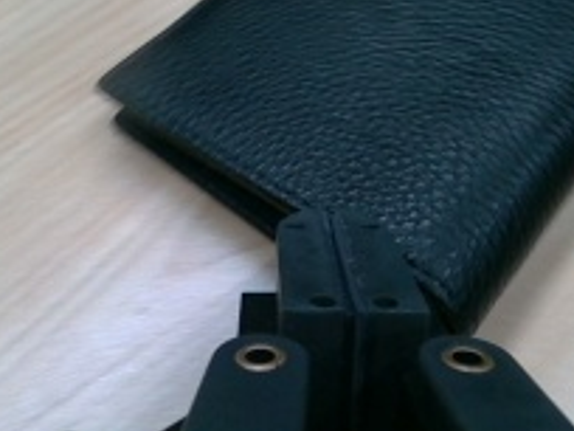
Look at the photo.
What's nearer the camera in this picture, point (212, 249) or point (476, 254)?
point (476, 254)

What's the distance to point (372, 102) from the camera position (mm)? Number only.
120

distance point (212, 249) and point (476, 254)
In mm, please. Number only.
55

What distance separates point (536, 387) from the camera (mm)? Number only.
66

Guess how far point (220, 235) is from the lens. In mm, please. Number only.
128

Let me know the depth of point (353, 325). In mm, please. Number only.
77

In this picture, how far from the camera is point (274, 119) (mm)? Number only.
120

Tell me the distance between point (220, 235) and point (274, 119). In mm, please. Number only.
27

